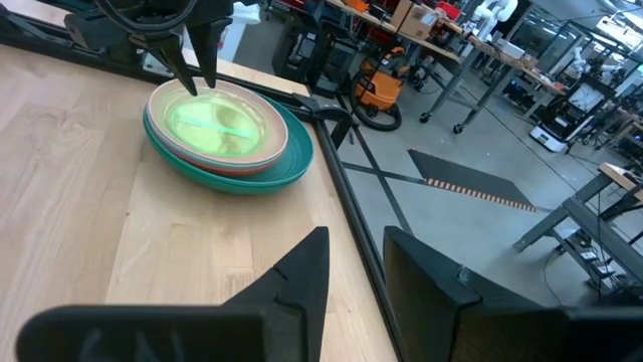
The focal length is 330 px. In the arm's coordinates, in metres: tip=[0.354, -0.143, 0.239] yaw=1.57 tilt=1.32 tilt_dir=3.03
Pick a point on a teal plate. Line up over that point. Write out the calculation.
Teal plate: pixel (273, 179)
Where the gripper would land: below the image
Offset right in the image ≈ 0.004 m
Offset up in the image ≈ 0.302 m
Image right, in the arm's axes = (cos(yaw), sin(yaw)) = (cos(1.57), sin(1.57)) = (0.001, 1.000)
Image up, in the arm's axes = (-sin(yaw), cos(yaw)) = (-1.000, 0.001)
Move = offset right * image right + offset up * image up = 0.004 * (0.001, 1.000) + 0.302 * (-1.000, 0.001) = (-0.302, 0.004) m
Target = tip + move = (0.354, -0.143) + (-0.302, 0.004) = (0.052, -0.139) m
Distance to move = sqrt((-0.302)^2 + 0.004^2) = 0.302 m
Lined up before moving (within 0.02 m)? 0.302 >= 0.02, so no
